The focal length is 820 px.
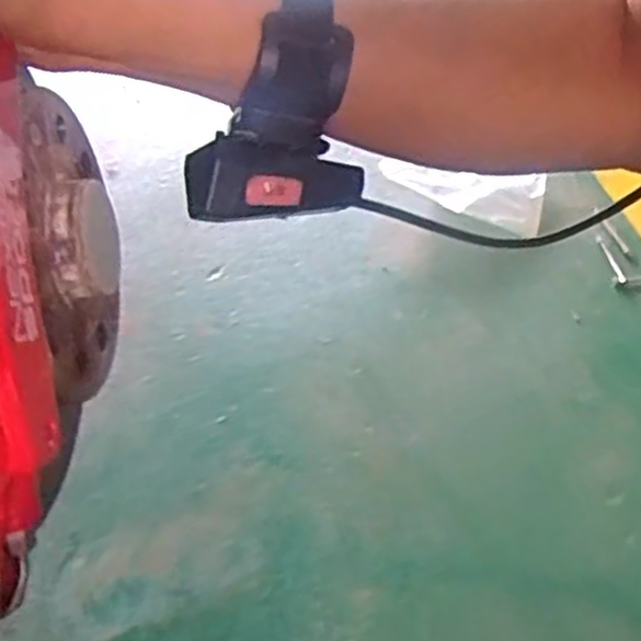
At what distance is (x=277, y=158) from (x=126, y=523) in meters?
0.426

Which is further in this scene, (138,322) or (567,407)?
(138,322)

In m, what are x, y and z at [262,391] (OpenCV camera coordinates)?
(-0.049, 0.059, 0.742)

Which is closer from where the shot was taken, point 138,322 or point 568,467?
point 568,467

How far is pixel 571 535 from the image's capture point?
61.4cm

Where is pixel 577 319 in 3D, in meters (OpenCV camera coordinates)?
(0.239, -0.002, 0.750)

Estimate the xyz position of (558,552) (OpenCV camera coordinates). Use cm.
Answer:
(17.1, 16.3, 60.6)

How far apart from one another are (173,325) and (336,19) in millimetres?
530

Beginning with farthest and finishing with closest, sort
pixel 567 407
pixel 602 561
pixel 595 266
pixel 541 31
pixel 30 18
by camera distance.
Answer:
pixel 595 266, pixel 567 407, pixel 602 561, pixel 541 31, pixel 30 18

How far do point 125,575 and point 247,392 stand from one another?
173 millimetres

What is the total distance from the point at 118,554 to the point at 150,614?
53 millimetres

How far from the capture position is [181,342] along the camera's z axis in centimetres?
78.8

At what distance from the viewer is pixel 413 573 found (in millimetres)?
605

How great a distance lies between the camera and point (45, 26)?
0.272 m

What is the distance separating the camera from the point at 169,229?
2.969ft

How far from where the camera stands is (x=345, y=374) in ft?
2.412

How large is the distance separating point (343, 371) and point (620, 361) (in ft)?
0.804

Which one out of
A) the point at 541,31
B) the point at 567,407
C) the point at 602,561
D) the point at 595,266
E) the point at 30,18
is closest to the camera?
the point at 30,18

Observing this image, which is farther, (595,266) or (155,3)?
(595,266)

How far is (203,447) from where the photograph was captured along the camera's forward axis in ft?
2.336

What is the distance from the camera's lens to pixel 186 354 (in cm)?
78.0

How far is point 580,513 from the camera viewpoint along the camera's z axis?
24.69 inches

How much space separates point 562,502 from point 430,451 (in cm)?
10.6
